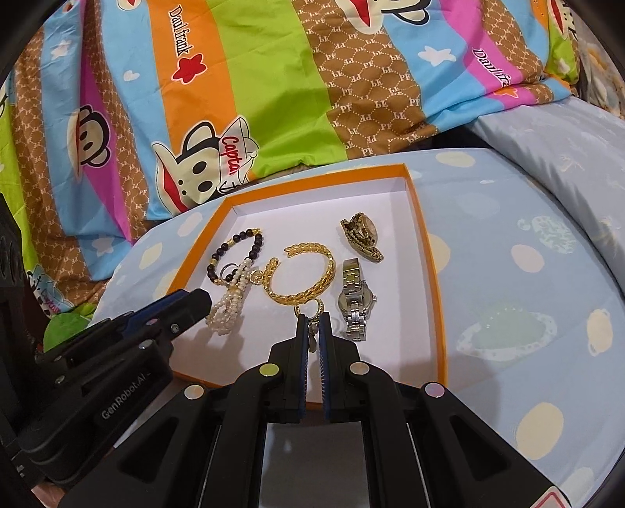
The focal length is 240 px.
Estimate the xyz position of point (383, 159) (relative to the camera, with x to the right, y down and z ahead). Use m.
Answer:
(0.092, -0.137, 0.293)

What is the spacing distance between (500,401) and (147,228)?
0.59 meters

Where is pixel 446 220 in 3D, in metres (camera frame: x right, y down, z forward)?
(0.115, -0.036, 0.185)

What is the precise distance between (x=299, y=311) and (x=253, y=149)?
0.32 meters

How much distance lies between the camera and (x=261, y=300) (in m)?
0.19

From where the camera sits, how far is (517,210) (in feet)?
0.54

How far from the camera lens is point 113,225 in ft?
1.45

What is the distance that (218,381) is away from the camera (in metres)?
0.15

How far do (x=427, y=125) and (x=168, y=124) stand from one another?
0.43 m

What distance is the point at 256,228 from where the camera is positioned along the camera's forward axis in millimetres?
261

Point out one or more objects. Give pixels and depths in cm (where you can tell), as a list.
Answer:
- gold hoop earring (310,309)
- silver watch (354,303): 15.4 cm
- bangle (304,278)
- pale blue pillow (555,141)

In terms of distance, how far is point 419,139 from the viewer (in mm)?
288

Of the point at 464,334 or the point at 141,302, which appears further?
the point at 141,302

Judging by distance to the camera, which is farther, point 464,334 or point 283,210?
point 283,210

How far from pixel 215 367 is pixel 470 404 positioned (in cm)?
17.1

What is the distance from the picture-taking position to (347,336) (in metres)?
0.15

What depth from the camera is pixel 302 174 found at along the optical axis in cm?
32.1

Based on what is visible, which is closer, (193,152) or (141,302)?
(141,302)
